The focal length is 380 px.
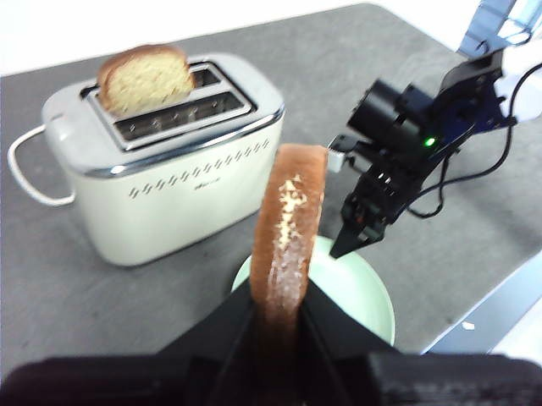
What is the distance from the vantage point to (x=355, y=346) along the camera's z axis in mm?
82

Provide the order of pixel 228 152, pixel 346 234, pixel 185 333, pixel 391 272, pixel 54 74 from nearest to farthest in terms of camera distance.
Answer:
pixel 185 333 < pixel 228 152 < pixel 346 234 < pixel 391 272 < pixel 54 74

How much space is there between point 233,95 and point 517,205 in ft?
1.699

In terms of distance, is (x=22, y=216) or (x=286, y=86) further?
(x=286, y=86)

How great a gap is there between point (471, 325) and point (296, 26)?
795 mm

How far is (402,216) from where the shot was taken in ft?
1.991

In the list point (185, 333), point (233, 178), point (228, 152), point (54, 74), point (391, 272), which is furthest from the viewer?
point (54, 74)

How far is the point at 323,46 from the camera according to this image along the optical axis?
0.928 metres

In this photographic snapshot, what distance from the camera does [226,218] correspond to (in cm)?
51.5

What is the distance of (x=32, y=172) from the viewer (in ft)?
1.877

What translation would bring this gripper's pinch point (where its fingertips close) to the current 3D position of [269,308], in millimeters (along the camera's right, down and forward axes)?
(-2, 0, -33)

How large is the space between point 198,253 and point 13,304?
0.218 meters

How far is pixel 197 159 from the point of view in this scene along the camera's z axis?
39.6cm

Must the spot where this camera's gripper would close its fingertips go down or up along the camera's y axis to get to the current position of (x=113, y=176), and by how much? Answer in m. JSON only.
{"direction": "up", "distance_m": 0.052}

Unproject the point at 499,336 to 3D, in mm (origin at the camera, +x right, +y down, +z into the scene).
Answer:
(287, 172, 500)

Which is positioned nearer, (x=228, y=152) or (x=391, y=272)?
(x=228, y=152)

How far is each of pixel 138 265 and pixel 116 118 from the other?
19.4 centimetres

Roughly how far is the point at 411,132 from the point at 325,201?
21.6cm

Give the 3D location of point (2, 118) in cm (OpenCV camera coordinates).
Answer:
(-45.5, -14.0, 63.7)

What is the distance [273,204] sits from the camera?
0.100 metres

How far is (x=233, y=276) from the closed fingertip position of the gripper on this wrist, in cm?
38.2

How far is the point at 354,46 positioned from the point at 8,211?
0.801 metres

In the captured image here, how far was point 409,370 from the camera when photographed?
0.055 metres

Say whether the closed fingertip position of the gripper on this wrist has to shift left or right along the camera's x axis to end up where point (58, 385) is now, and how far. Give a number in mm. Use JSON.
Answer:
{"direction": "left", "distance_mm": 30}

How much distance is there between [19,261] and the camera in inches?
18.93

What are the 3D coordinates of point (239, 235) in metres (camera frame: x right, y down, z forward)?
(-0.054, 0.046, 0.545)
